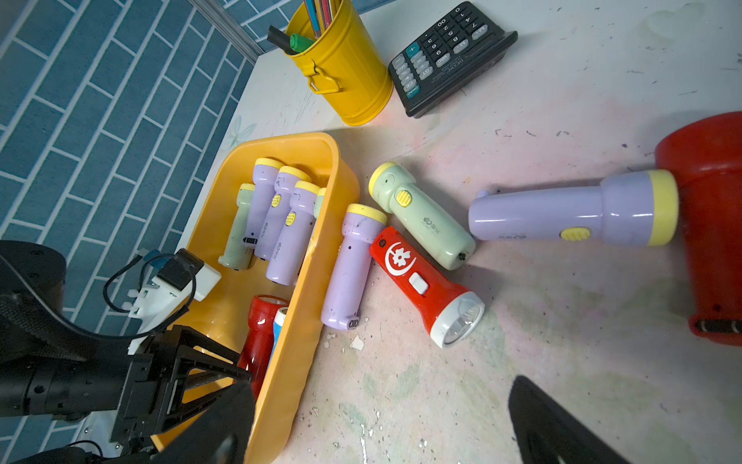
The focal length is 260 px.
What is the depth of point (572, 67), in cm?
25.2
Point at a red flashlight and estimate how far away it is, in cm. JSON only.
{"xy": [449, 306], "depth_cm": 19.4}
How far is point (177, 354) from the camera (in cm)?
22.9
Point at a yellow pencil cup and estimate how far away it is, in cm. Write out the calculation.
Pixel: (341, 65)
Opposite edges: (323, 33), (376, 114)
Span in pixels = √((376 − 323)² + (114 − 33)²) = 97 px
Actual span ≈ 11.1 cm
Distance = focal length × actual span / span in pixels = 260 × 11.1 / 97 = 29.8 cm
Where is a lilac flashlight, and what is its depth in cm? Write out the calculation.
Pixel: (364, 223)
Opposite edges: (335, 263), (368, 272)
Span in pixels = √((368 − 335)² + (272 − 263)²) = 34 px
Actual span ≈ 3.6 cm
Distance = focal length × actual span / span in pixels = 260 × 3.6 / 34 = 27.5 cm
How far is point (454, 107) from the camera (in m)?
0.306
